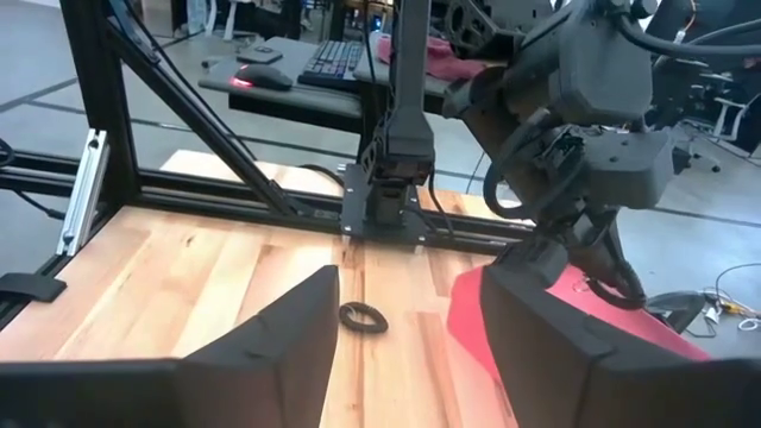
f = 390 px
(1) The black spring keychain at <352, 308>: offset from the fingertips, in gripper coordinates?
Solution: left 39 mm, down 199 mm and forward 282 mm
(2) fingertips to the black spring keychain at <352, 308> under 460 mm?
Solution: yes
